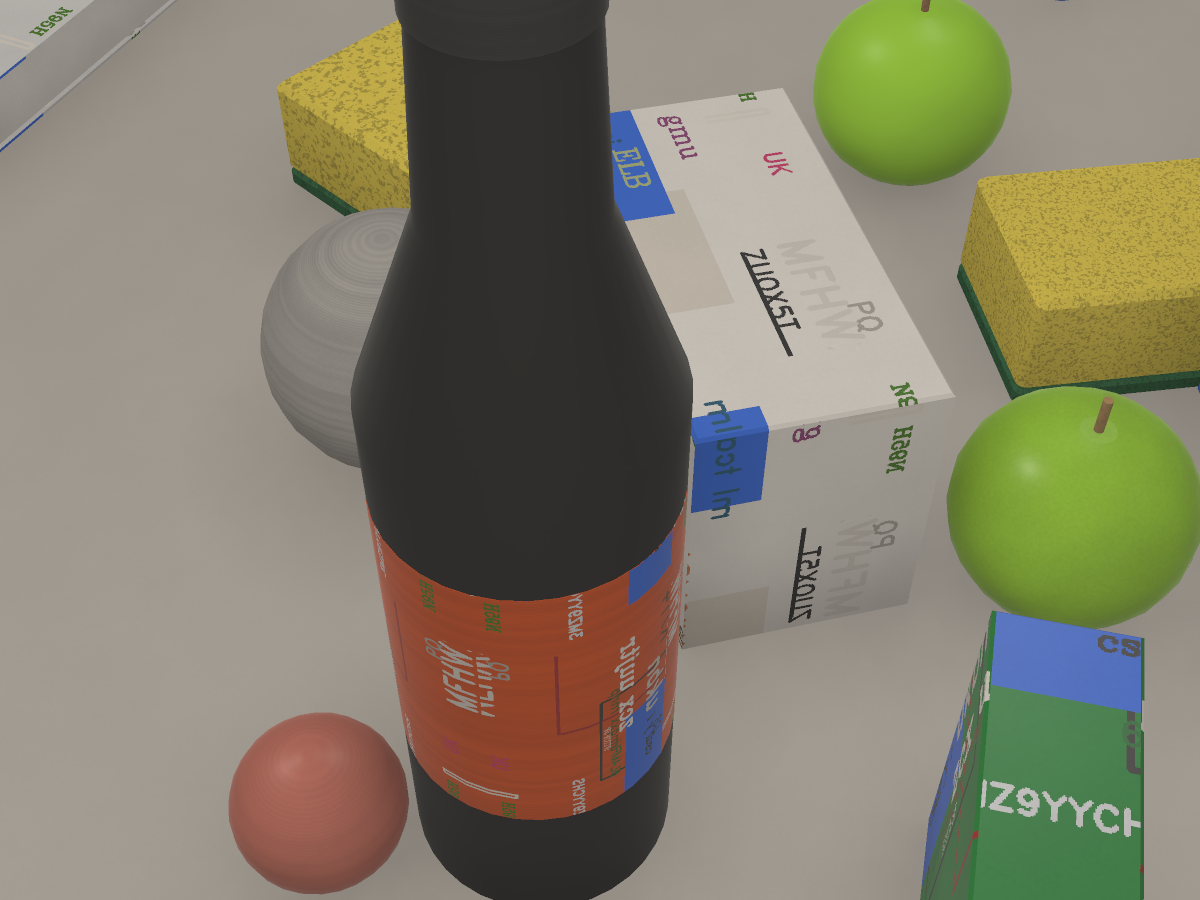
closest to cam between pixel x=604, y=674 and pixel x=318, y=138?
pixel x=604, y=674
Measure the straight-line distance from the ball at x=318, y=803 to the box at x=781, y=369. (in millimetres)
141
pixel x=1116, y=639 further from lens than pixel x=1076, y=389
No.
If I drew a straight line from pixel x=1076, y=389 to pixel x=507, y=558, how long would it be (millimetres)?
191
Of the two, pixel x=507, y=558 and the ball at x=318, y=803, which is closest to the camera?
pixel x=507, y=558
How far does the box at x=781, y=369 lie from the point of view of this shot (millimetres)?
362
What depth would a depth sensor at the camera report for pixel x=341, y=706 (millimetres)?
394
